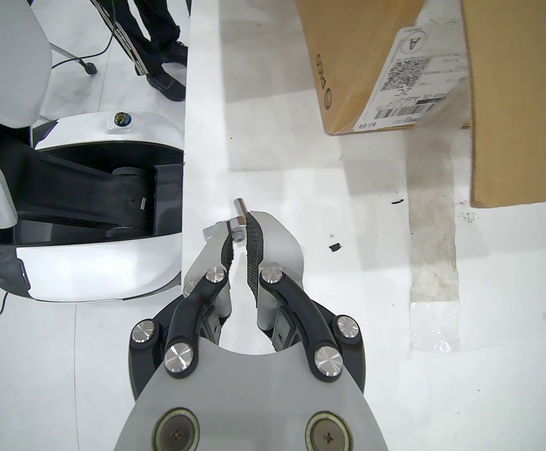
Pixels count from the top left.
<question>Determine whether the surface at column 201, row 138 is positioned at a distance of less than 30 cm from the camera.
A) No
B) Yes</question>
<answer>B)</answer>
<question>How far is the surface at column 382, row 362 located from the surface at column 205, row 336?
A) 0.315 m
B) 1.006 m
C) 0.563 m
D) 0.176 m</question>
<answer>D)</answer>
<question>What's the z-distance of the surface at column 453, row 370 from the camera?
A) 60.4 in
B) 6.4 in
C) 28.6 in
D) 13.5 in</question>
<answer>B)</answer>
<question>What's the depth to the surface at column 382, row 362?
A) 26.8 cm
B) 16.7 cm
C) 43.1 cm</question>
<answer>B)</answer>
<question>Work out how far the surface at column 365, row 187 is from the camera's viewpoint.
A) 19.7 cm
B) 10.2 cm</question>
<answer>A)</answer>
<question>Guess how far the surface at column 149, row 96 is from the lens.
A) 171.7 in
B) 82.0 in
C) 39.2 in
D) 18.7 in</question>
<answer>C)</answer>
